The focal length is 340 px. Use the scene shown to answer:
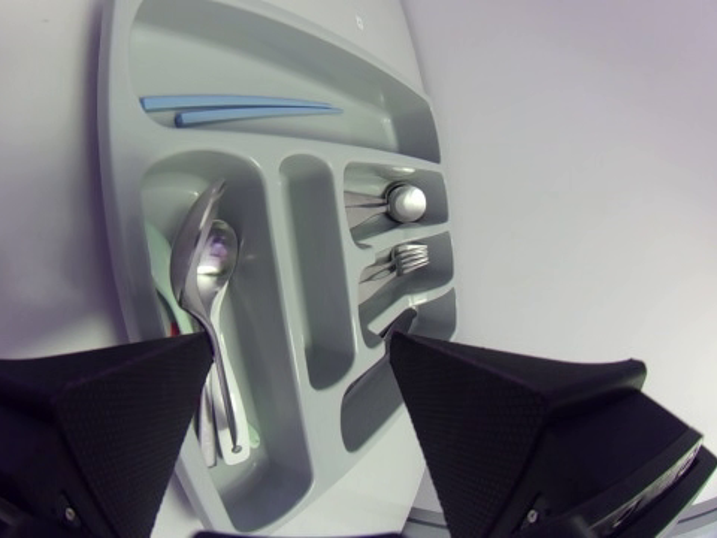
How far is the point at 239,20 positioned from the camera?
134 mm

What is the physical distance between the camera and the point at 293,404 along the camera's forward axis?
16.1cm

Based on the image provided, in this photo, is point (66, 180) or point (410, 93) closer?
point (66, 180)

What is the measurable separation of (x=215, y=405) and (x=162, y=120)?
14.3cm

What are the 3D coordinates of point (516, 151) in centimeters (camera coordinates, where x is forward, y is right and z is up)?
(54.1, 29.1, 20.4)

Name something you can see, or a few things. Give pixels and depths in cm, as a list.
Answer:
- blue stick [238,112]: 16.7 cm

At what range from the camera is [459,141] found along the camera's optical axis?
585 millimetres

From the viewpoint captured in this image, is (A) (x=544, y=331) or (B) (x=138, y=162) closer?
(B) (x=138, y=162)

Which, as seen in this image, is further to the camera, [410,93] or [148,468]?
[410,93]

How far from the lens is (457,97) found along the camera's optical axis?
1.866 feet

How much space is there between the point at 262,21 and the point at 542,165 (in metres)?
0.540

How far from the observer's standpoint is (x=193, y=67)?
14.3 centimetres

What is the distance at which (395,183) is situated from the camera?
360mm

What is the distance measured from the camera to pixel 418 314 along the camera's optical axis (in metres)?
0.418

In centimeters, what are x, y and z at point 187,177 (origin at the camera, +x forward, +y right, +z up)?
(13.4, -7.6, 4.1)

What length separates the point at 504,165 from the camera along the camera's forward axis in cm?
55.6

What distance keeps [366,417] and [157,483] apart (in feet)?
0.630

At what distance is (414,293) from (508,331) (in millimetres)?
362
